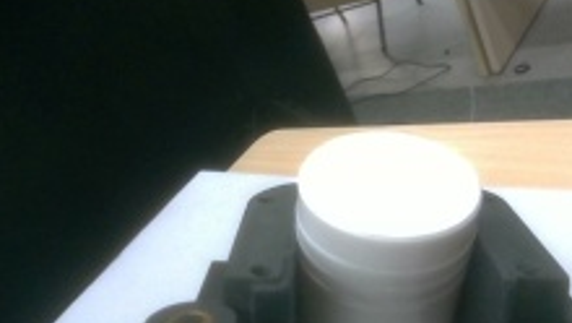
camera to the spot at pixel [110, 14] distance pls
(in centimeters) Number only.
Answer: 119.8
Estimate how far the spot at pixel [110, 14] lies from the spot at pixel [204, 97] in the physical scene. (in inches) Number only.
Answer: 10.1
